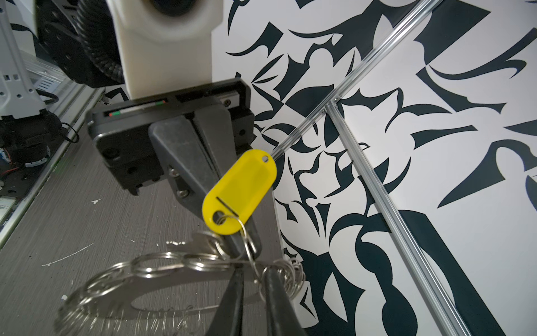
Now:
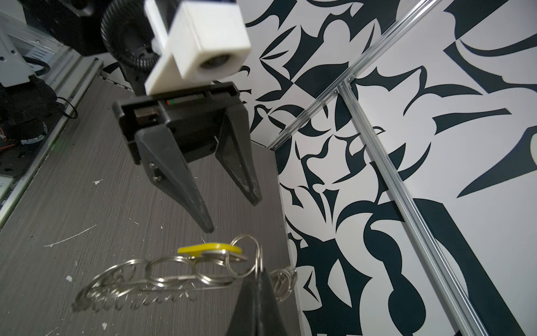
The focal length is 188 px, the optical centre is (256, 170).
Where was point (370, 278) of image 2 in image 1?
[363, 291]
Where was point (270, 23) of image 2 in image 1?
[259, 52]
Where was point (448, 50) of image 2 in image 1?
[420, 74]
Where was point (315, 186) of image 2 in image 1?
[308, 201]
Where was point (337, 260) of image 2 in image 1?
[332, 274]
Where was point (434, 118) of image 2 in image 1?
[412, 135]
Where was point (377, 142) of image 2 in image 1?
[363, 157]
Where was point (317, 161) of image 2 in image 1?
[309, 177]
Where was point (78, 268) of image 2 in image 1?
[74, 286]
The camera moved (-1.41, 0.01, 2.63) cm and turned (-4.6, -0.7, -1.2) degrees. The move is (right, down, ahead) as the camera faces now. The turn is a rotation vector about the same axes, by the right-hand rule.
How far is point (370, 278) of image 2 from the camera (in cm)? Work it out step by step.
In image 1: (363, 291)
Lens distortion: small, but non-square pixels can throw off triangulation
Depth ≈ 50.5 cm
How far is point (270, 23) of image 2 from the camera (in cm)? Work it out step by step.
In image 1: (259, 52)
Lens distortion: small, but non-square pixels can throw off triangulation
Depth ≈ 56.4 cm
